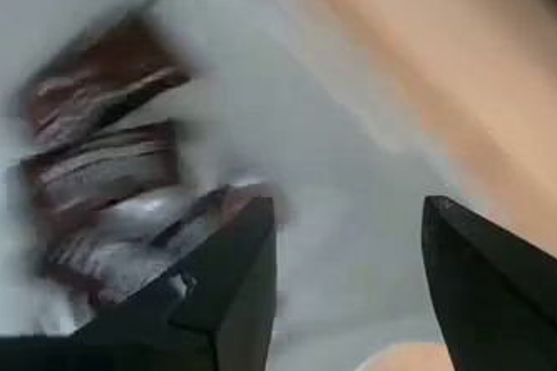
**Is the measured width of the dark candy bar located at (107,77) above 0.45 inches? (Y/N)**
Y

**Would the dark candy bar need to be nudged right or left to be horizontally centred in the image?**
right

